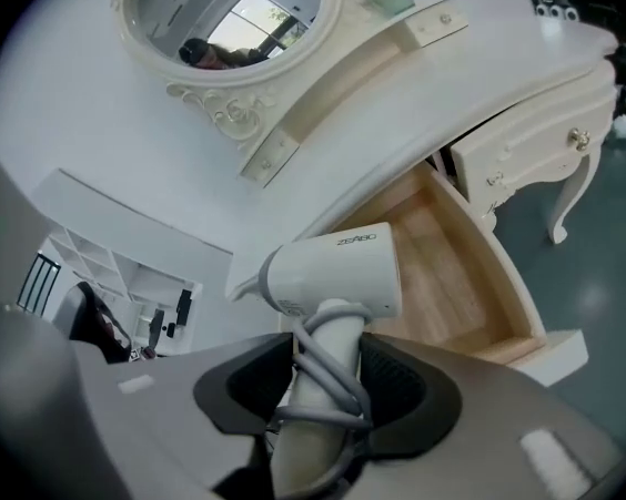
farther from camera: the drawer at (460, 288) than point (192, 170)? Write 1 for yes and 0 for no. 0
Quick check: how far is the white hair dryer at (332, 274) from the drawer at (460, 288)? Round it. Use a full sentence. The estimated distance from the drawer at (460, 288) to the white hair dryer at (332, 274) is 0.19 m.
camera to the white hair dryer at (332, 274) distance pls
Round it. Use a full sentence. The distance between the camera and the white hair dryer at (332, 274) comes out to 0.10 m.
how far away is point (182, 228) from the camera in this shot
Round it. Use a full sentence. The distance between the camera and point (182, 228) comes out to 0.81 m.
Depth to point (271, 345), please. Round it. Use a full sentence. The estimated depth of point (271, 345) from the camera is 0.08 m.
